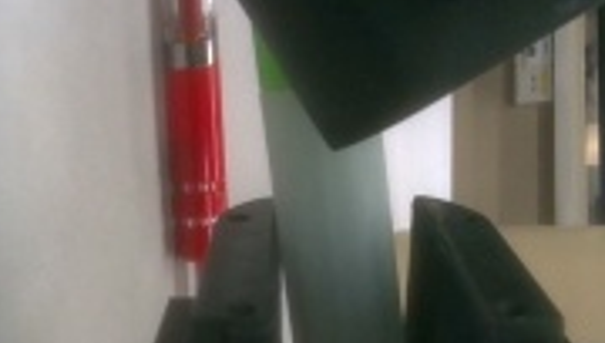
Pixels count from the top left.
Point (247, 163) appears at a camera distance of 205 mm.
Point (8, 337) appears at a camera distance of 117 mm.
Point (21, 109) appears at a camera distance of 122 mm.
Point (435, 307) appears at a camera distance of 83 mm.
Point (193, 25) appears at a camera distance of 161 mm.
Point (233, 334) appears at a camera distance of 72 mm.
